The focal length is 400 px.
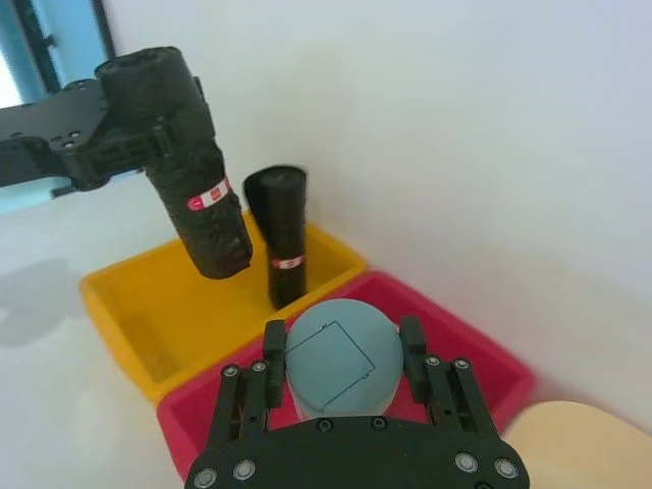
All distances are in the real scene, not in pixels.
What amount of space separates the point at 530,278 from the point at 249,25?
0.375 meters

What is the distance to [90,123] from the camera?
19.9 centimetres

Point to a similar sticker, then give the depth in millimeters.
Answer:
(287,264), 413 millimeters

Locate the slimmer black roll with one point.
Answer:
[279,219]

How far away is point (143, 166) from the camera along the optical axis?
0.211m

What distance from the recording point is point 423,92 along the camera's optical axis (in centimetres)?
30.5

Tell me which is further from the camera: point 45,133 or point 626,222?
point 626,222

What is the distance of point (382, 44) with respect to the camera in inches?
12.37

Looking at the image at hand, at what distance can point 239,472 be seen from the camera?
99 millimetres

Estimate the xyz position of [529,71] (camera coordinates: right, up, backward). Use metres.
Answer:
(0.124, 0.106, -0.244)

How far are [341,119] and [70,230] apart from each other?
0.418 metres

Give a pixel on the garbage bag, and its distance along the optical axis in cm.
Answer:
(181, 143), 21.6 cm

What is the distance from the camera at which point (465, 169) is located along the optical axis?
30.6 cm

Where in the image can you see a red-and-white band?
(209, 197)

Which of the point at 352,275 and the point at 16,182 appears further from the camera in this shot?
the point at 352,275

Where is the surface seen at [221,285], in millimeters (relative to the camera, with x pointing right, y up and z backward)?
(-129, -50, -486)

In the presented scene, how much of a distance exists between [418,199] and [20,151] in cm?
27.9

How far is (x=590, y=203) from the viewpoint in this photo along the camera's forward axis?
0.813 ft

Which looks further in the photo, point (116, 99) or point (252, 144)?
point (252, 144)

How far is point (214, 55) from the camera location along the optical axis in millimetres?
501

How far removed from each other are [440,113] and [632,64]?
0.396 ft
